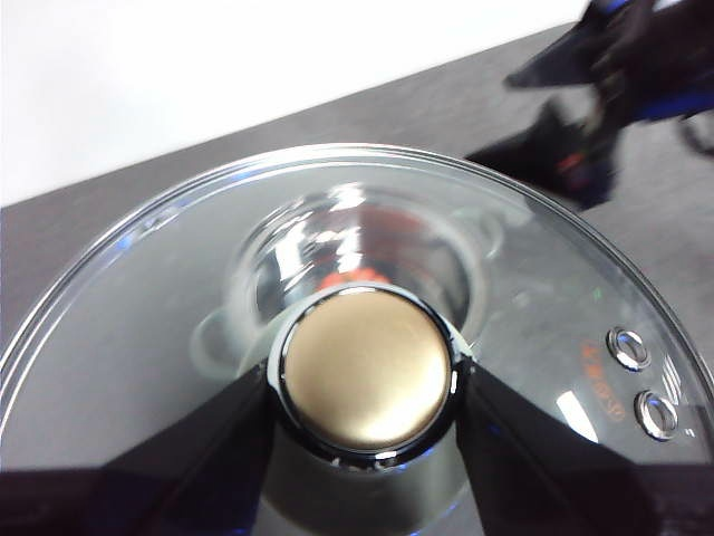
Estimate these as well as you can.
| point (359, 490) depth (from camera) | 112 mm. |
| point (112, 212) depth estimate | 727 mm. |
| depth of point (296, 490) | 114 mm. |
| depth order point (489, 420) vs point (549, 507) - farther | Point (489, 420). |
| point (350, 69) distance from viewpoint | 882 mm. |
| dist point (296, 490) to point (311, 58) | 815 mm. |
